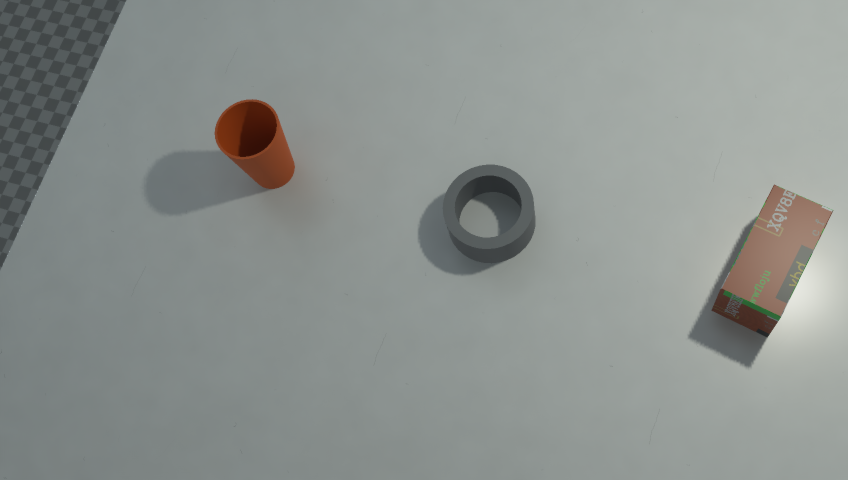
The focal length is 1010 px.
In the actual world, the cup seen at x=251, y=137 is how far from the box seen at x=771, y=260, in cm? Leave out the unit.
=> 61.2
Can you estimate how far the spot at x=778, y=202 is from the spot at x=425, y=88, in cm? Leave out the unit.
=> 44.7
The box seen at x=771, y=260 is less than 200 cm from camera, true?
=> Yes.
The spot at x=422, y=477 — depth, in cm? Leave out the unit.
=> 109.1
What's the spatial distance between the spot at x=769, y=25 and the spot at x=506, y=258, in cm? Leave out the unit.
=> 43.4
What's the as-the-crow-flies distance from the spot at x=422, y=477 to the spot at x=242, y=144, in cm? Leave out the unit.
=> 44.8
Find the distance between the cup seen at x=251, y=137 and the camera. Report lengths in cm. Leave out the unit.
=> 121.9
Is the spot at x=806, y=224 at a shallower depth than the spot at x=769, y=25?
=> Yes.
